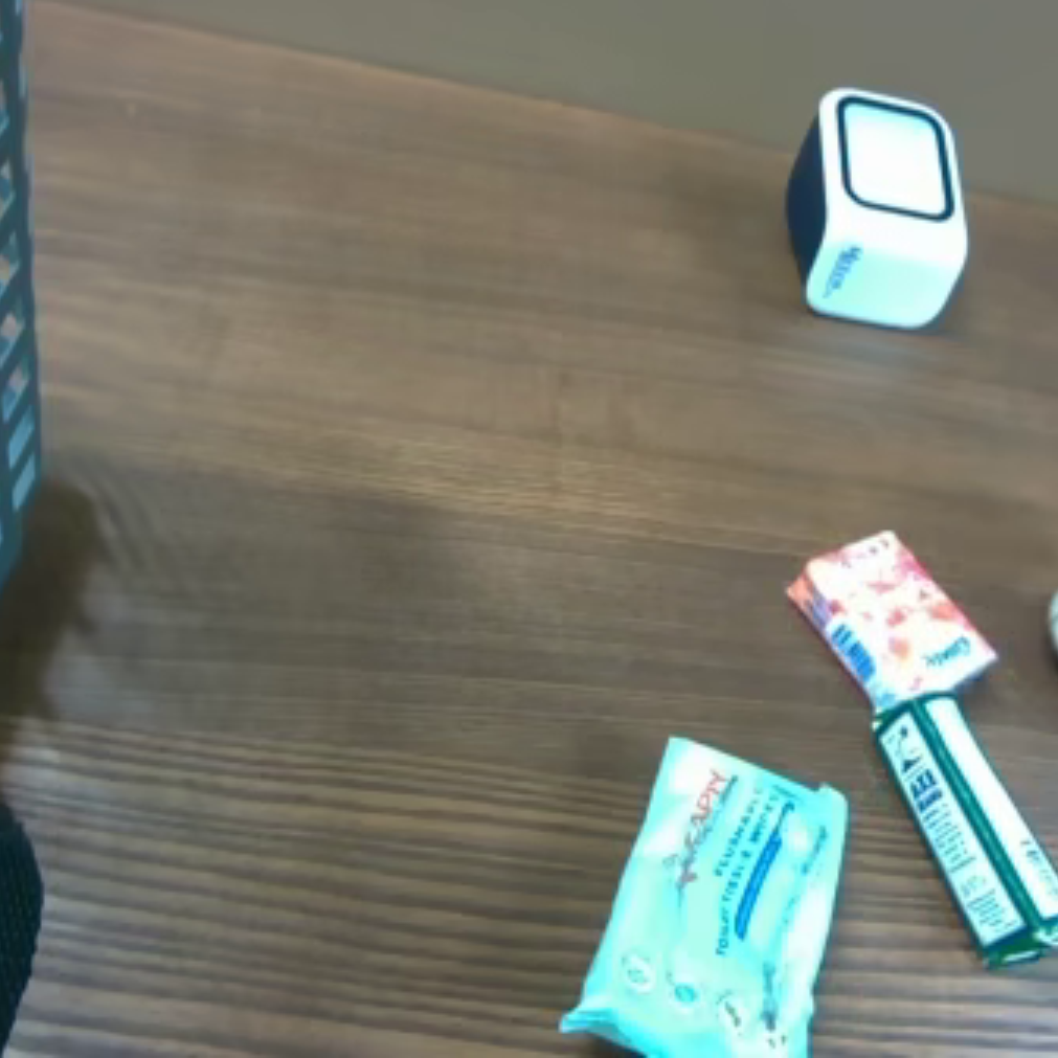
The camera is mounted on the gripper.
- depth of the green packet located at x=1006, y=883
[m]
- 0.358m
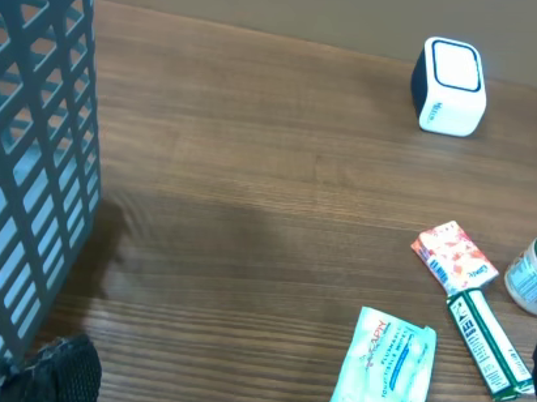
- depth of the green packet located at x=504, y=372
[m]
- 0.356m
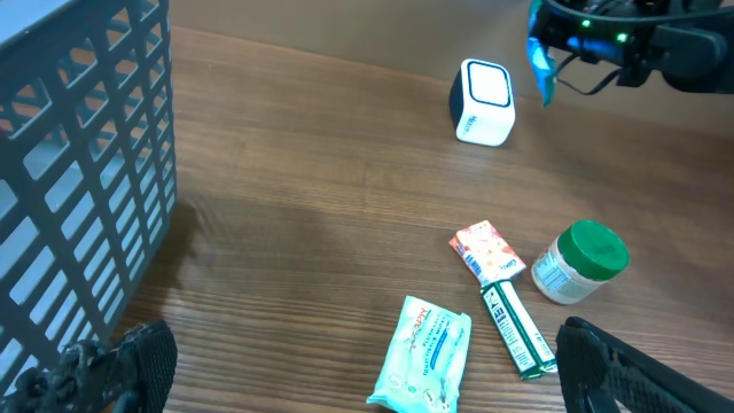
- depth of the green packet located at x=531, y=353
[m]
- 0.355m
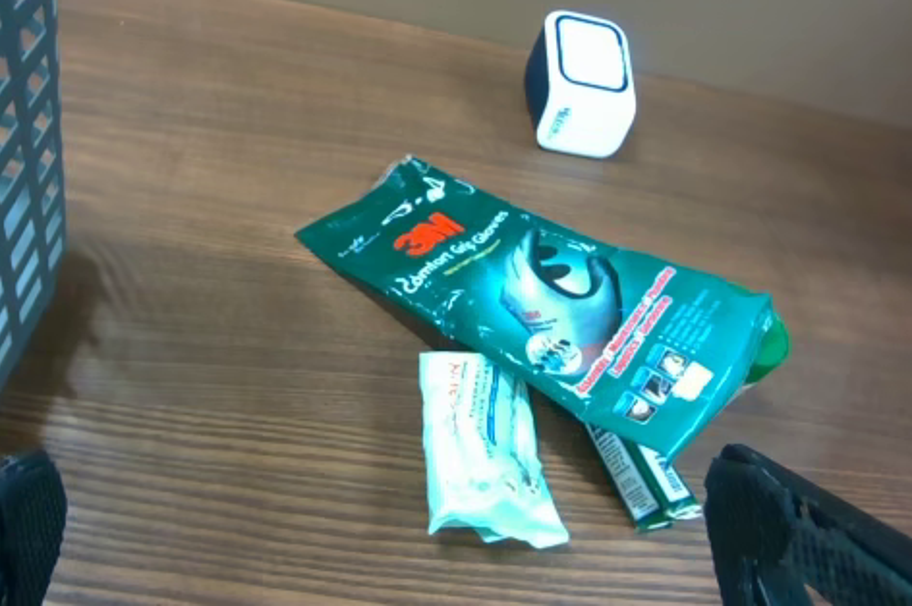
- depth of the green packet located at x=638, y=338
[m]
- 0.364m
